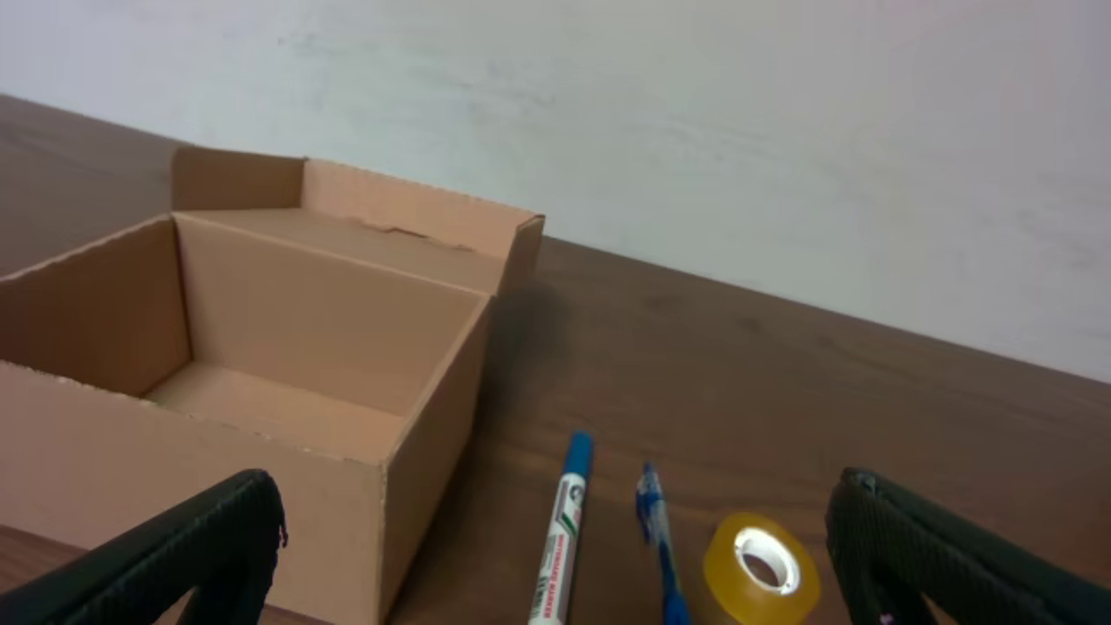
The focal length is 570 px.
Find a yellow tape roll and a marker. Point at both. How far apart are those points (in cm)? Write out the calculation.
Yellow tape roll: at (747, 599), depth ≈ 27.1 cm
Marker: at (558, 565), depth ≈ 26.6 cm
Difference across the image ≈ 9.4 cm
Depth difference = 27.1 - 26.6 = 0.5 cm
Distance = sqrt(difference across the image^2 + depth difference^2) = sqrt(9.4^2 + 0.5^2) = 9.4 cm
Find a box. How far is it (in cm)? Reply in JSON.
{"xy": [252, 335], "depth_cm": 33.8}
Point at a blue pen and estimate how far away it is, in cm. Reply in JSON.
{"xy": [650, 493], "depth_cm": 32.3}
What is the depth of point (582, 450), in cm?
33.9
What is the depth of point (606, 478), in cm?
33.7
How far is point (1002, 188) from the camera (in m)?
0.518
